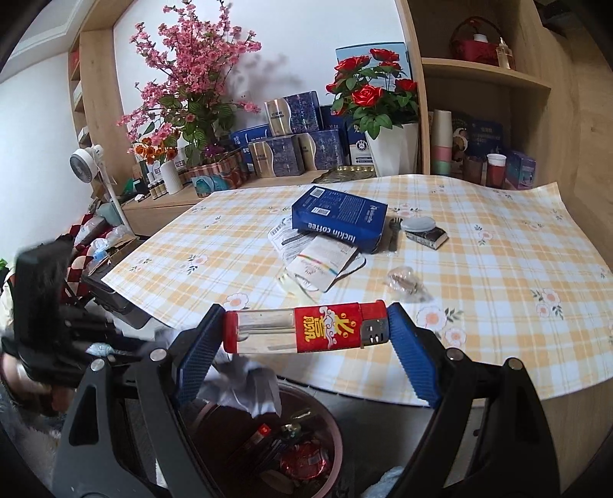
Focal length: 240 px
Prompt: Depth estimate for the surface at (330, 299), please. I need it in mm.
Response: 306 mm.

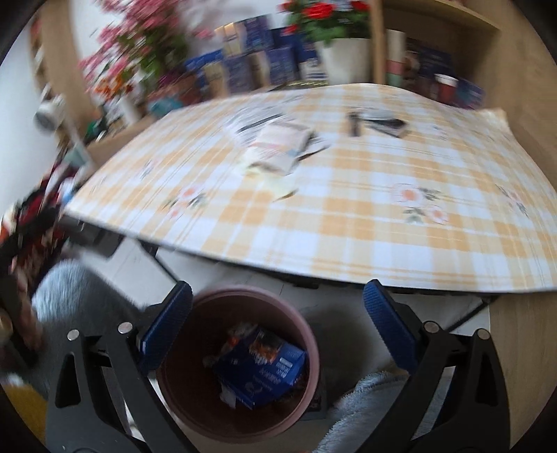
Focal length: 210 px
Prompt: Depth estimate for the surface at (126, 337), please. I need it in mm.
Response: 55 mm.

